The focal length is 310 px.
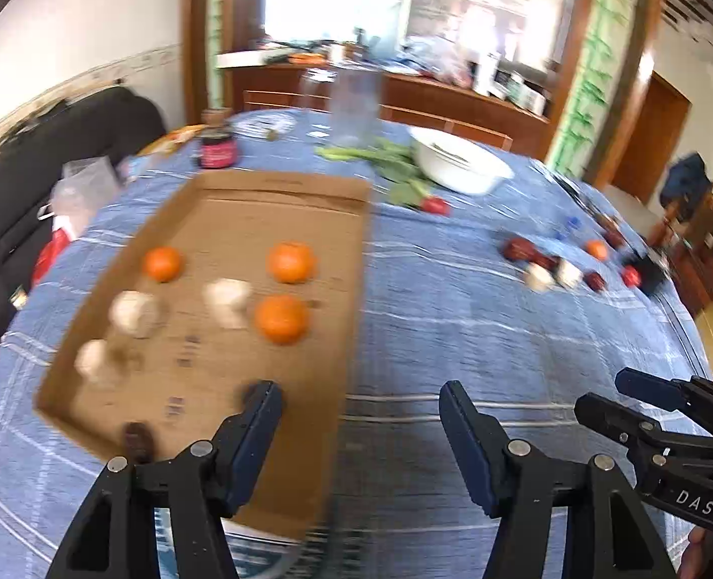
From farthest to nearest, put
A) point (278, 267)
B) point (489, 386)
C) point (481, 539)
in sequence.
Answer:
point (278, 267) > point (489, 386) > point (481, 539)

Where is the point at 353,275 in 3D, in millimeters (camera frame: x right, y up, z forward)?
(-3, 12, 262)

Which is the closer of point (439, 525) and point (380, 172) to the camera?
point (439, 525)

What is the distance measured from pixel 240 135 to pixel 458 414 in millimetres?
556

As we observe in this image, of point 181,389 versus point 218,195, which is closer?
point 181,389

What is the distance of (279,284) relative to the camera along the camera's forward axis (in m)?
0.245

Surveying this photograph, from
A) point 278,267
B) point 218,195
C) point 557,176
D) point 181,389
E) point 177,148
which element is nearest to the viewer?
point 181,389

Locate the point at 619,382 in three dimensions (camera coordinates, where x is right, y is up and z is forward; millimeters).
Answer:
(181, -61, 148)

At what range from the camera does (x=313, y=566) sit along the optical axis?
114mm

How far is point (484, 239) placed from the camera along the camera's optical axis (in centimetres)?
33.0

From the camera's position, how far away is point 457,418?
9.3 centimetres

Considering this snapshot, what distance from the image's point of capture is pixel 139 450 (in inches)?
5.36

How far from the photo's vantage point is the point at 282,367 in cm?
19.5

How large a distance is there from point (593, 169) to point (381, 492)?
1.223m

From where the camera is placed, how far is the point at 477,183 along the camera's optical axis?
1.214ft

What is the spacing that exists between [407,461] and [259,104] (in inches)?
49.44

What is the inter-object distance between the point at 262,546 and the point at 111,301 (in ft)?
0.711

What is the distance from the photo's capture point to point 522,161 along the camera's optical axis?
54.1 centimetres

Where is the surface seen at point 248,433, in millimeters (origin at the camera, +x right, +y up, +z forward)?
(-32, -42, 80)

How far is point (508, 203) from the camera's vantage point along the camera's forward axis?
0.406 meters

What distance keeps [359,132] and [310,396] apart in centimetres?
38.7

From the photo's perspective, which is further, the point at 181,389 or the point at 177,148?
the point at 177,148

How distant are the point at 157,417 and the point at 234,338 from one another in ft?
0.262
